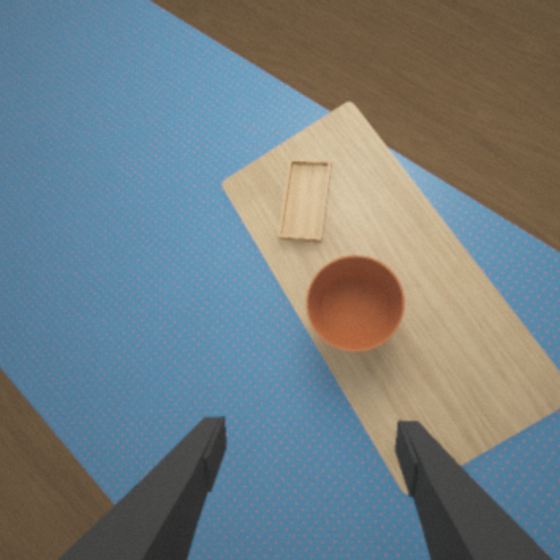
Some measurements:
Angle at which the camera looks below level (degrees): 71 degrees
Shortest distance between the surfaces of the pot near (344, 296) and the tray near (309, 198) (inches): 2.2 inches
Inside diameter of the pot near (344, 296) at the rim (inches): 3.9 inches
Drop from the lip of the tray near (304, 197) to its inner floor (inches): 0.3 inches
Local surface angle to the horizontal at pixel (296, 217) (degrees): 0 degrees
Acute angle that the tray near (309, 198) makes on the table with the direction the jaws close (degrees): 83 degrees
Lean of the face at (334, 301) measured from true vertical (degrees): 89 degrees
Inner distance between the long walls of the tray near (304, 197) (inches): 2.0 inches
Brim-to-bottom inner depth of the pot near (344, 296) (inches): 2.1 inches
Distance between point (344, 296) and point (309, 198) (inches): 5.6 inches
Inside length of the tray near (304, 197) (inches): 4.1 inches
